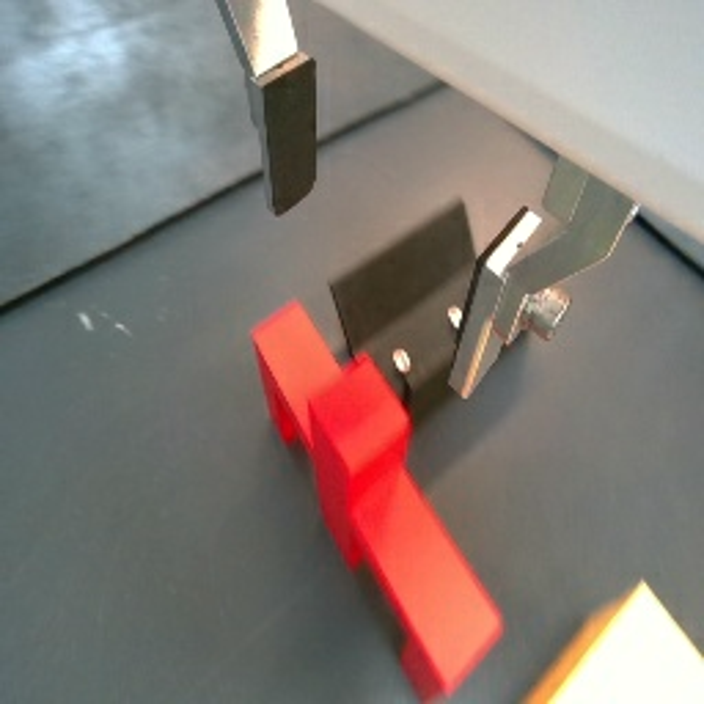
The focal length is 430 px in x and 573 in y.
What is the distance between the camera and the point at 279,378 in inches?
8.74

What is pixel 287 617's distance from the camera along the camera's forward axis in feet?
0.77

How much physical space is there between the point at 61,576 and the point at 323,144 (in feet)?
1.10

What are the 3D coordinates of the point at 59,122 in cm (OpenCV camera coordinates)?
(-22.0, -13.5, 33.0)

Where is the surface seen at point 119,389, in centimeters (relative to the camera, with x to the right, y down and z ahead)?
(-15.6, 1.8, 29.9)

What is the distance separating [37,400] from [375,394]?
25.4cm

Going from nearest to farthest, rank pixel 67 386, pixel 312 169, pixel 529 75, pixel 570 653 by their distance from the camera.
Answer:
pixel 529 75 → pixel 312 169 → pixel 570 653 → pixel 67 386

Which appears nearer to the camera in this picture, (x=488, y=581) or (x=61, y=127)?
(x=488, y=581)

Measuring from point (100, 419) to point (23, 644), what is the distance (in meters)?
0.10

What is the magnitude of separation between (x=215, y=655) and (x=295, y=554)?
0.06 metres

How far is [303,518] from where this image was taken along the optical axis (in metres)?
0.26

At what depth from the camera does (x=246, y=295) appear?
0.34 metres

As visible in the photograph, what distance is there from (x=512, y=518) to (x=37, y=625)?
0.890 ft

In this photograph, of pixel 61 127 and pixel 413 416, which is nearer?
pixel 413 416

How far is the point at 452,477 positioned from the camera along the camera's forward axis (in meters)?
0.27

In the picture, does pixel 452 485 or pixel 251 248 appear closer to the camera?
pixel 452 485

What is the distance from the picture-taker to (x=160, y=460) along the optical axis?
10.81 inches

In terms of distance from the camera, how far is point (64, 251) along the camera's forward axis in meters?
0.34

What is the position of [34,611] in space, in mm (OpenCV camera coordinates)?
(-170, 106, 235)

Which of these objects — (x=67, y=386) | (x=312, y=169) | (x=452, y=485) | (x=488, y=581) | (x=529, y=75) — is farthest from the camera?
(x=67, y=386)

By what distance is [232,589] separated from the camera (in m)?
0.24

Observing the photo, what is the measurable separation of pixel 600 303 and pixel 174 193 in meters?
0.35

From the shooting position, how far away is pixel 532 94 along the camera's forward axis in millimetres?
64
